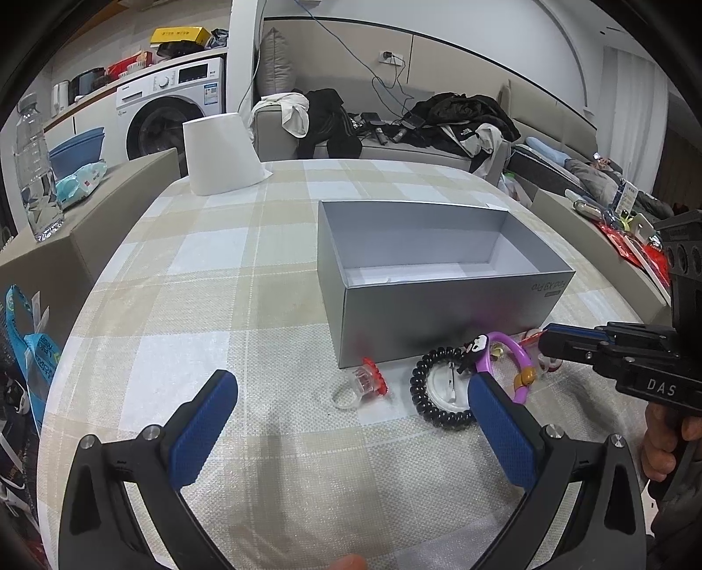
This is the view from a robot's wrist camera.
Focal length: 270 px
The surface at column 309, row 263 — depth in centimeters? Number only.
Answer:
23.4
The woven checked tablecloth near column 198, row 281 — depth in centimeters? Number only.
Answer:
20.4
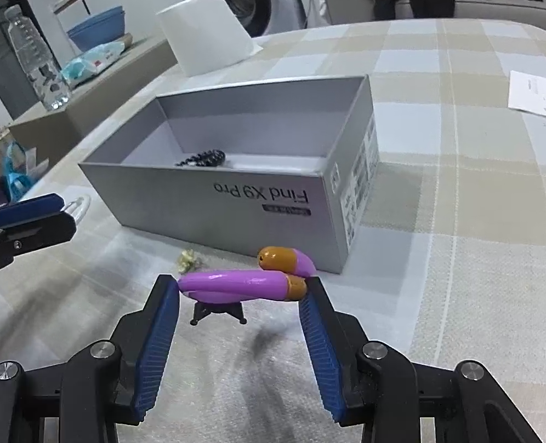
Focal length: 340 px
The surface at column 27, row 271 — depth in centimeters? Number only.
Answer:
24.1
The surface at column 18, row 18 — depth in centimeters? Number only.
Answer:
38.5
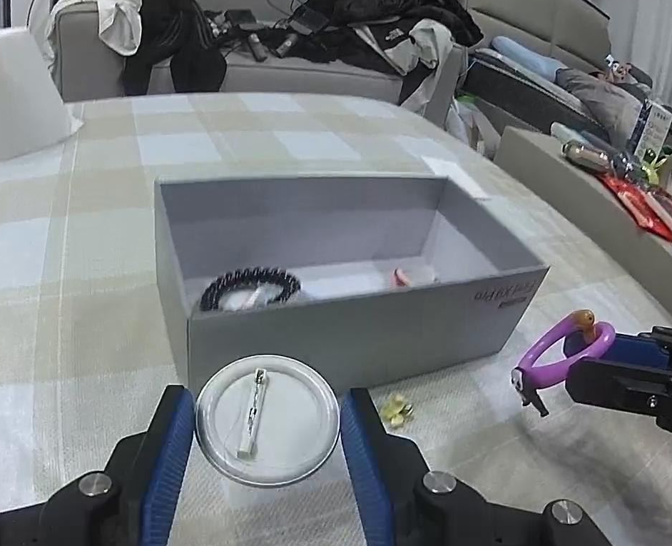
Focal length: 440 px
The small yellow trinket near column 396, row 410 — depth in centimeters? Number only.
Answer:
19.3
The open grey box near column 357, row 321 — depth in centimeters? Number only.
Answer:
16.6
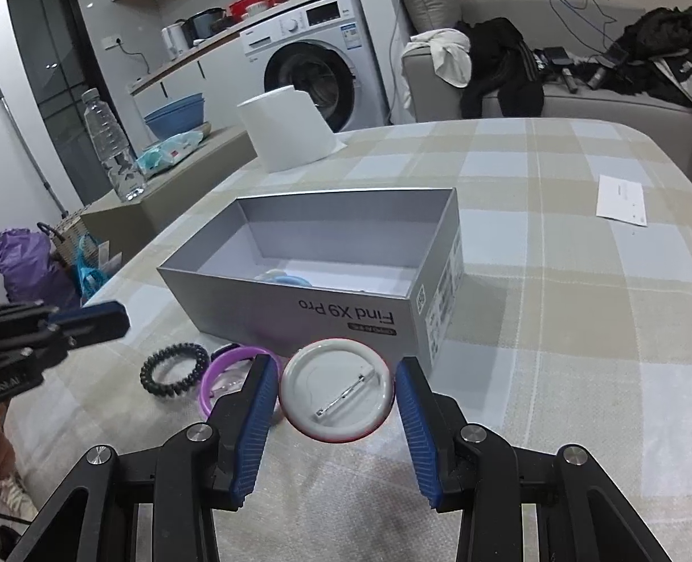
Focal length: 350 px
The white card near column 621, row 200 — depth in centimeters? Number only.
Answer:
24.4
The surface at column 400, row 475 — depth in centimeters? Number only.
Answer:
14.0
